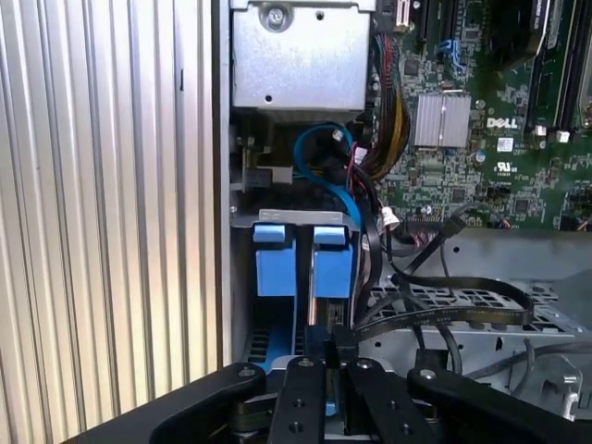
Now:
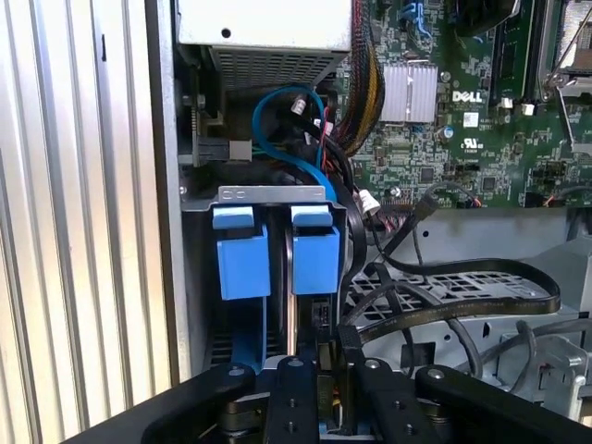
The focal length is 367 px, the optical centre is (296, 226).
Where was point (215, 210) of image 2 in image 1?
[256, 227]
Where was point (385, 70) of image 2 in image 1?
[420, 100]
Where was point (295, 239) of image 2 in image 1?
[316, 253]
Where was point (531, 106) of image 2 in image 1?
[566, 134]
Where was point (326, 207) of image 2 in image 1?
[342, 229]
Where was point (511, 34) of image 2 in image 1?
[548, 65]
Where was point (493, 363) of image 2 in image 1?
[504, 374]
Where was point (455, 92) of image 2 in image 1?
[490, 119]
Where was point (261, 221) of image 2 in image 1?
[292, 236]
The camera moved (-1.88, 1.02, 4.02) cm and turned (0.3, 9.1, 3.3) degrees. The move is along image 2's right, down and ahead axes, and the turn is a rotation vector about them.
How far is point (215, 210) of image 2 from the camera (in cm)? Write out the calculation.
Match in image 1: (256, 227)
Lens distortion: small
Without the rotation = (256, 227) rotated by (-0.3, -9.1, -3.3) degrees = (196, 233)
Parallax in y = 233 - 210 = 23 px
Pixels from centre = 233 - 226 = 7 px
Depth = (focal length * move down - pixels from centre * move ahead) / parallax = (367 * 1.02 - 7 * 4.02) / 23 = (374.34 - 28.14) / 23 = 346.2 / 23 = 15.1 cm
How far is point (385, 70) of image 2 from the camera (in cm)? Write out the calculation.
Match in image 1: (420, 100)
Lens distortion: small
Without the rotation = (420, 100) rotated by (-0.3, -9.1, -3.3) degrees = (351, 102)
Parallax in x = 351 - 385 = -34 px
Pixels from centre = 351 - 296 = 55 px
Depth = (focal length * move right - pixels from centre * move ahead) / parallax = (367 * (-1.88) - 55 * 4.02) / (-34) = (-689.96 - 221.1) / (-34) = -911.06 / (-34) = 26.8 cm
